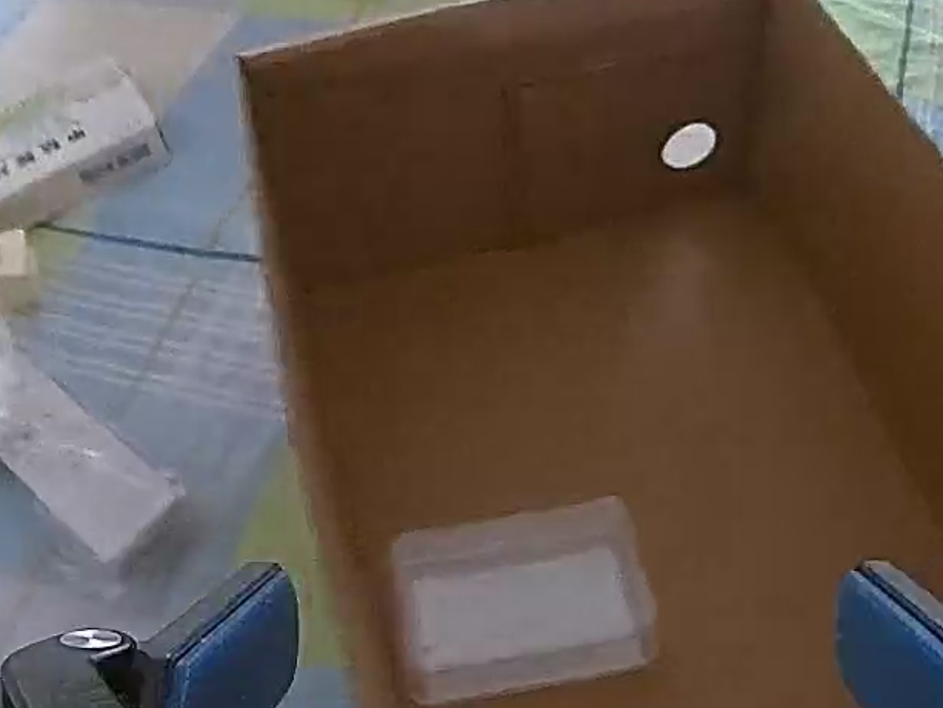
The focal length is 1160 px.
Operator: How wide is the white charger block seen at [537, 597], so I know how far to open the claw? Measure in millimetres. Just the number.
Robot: 86
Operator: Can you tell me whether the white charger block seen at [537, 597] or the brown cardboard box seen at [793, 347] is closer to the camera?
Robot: white charger block
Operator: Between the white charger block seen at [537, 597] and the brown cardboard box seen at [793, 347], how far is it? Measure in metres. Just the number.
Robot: 0.153
